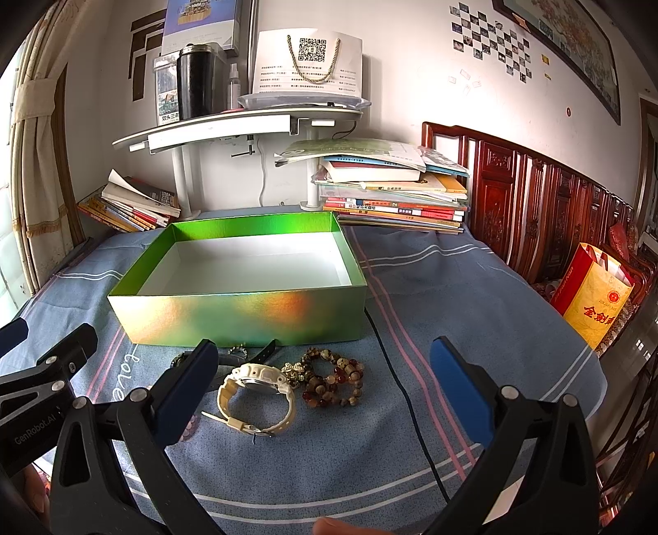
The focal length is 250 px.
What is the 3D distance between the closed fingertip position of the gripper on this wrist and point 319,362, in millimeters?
125

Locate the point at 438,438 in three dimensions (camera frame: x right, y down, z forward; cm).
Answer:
(9.5, 14.3, 16.1)

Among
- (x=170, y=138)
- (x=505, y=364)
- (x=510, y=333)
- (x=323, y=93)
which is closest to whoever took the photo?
(x=505, y=364)

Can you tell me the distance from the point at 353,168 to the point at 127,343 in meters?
0.441

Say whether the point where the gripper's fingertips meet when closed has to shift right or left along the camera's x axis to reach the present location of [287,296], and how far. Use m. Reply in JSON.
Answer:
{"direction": "left", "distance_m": 0.034}

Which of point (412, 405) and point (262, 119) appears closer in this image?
point (412, 405)

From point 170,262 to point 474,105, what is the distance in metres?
0.928

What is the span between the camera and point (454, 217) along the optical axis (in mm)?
487

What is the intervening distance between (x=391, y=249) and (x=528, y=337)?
26.7cm

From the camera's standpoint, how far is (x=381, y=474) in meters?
0.141

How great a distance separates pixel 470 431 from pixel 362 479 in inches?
5.12

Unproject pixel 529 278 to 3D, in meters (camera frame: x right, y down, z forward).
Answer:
(0.966, 0.049, 0.906)

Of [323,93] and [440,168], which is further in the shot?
[440,168]

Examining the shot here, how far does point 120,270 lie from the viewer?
14.29 inches

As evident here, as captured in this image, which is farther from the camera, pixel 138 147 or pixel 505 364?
pixel 138 147

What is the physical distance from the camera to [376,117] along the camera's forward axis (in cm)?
60.4

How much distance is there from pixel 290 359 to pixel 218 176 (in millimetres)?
578

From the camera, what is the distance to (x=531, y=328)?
25.9 cm

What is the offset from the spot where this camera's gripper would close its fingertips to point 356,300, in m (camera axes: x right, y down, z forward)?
(0.028, -0.006, 0.105)

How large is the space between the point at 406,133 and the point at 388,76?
181 mm

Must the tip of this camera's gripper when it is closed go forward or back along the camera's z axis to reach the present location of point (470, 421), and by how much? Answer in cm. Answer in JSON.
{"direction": "back", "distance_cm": 6.5}

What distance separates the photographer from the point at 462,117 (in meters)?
0.609

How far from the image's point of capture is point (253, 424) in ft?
0.585

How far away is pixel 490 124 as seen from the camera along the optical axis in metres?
0.624

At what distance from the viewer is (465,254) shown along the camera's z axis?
1.413 ft

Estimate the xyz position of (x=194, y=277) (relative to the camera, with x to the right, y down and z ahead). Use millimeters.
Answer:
(-201, 15, 353)

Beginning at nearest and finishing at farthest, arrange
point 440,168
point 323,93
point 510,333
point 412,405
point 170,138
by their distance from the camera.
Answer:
point 412,405 → point 510,333 → point 170,138 → point 323,93 → point 440,168
